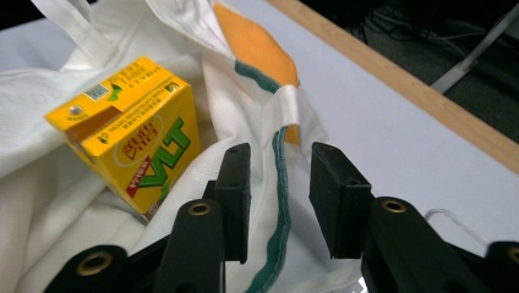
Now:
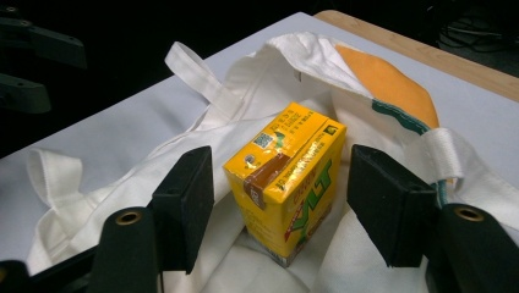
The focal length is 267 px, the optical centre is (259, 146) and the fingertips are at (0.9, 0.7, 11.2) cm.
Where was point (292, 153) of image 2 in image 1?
[125, 107]
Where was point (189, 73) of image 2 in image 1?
[47, 2]
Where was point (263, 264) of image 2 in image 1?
[124, 222]
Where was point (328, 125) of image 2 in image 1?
[171, 82]
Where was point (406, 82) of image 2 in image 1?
[277, 51]
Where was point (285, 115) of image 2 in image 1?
[129, 68]
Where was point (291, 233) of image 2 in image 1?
[141, 190]
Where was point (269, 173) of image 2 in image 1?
[95, 126]
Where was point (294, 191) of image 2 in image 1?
[117, 144]
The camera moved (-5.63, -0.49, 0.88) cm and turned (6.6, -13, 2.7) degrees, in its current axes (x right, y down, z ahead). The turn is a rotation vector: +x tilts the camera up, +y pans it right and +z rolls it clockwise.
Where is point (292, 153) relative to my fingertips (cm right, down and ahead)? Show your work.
Match in image 1: (125, 107)
Lens distortion: small
With the camera's turn undone = (125, 107) rotated by (-6.6, 13, -2.7) degrees = (194, 144)
Disparity in x = 194 - 292 = -98 px
Pixels from centre = 194 - 259 = -65 px
Depth = (focal length · move right - pixels from centre · move ahead) / disparity = (267 · (-5.63) - (-65) · 0.88) / (-98) = (-1503.21 - (-57.2)) / (-98) = -1446.01 / (-98) = 14.8 cm
Right of the camera = (x - centre x) · depth / focal length = (292 - 259) · 14.8 / 267 = 1.8 cm
Down from the camera = (y - centre y) · depth / focal length = (153 - 146) · 14.8 / 267 = 0.4 cm
Offset = (right, down, depth) - fingertips = (1.8, 0.4, 14.8) - (0.9, 0.7, 11.2) = (0.9, -0.3, 3.6) cm
Between the fingers? no
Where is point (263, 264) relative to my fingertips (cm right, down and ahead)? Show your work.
Match in image 1: (124, 222)
Lens distortion: small
With the camera's turn undone = (124, 222) rotated by (-6.6, 13, -2.7) degrees = (194, 254)
Disparity in x = 194 - 263 = -69 px
Pixels from centre = 194 - 259 = -65 px
Depth = (focal length · move right - pixels from centre · move ahead) / disparity = (267 · (-5.63) - (-65) · 0.88) / (-69) = (-1503.21 - (-57.2)) / (-69) = -1446.01 / (-69) = 21.0 cm
Right of the camera = (x - centre x) · depth / focal length = (263 - 259) · 21.0 / 267 = 0.3 cm
Down from the camera = (y - centre y) · depth / focal length = (264 - 146) · 21.0 / 267 = 9.3 cm
Offset = (right, down, depth) - fingertips = (0.3, 9.3, 21.0) - (0.9, 0.7, 11.2) = (-0.6, 8.6, 9.8) cm
Between the fingers? no
